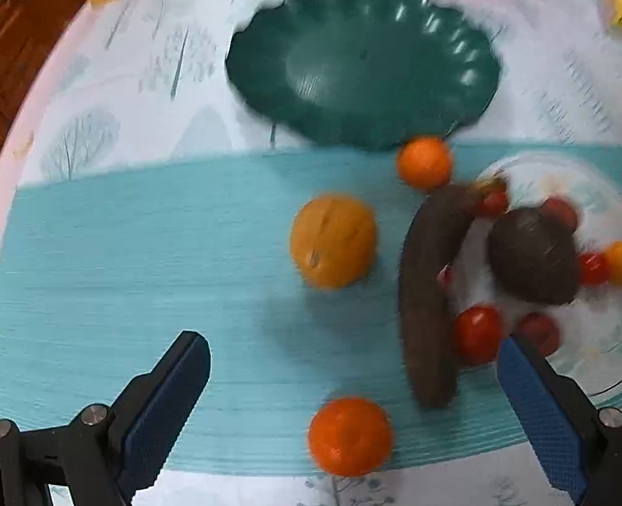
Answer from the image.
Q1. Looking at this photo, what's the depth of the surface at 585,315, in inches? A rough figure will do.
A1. 9 in

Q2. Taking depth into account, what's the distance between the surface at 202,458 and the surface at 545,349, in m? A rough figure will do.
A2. 0.22 m

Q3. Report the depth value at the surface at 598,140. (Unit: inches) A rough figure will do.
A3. 11 in

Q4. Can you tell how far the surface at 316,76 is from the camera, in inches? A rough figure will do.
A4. 12 in

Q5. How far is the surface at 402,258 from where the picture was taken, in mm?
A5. 224 mm

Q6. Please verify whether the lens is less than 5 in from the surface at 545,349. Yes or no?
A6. no

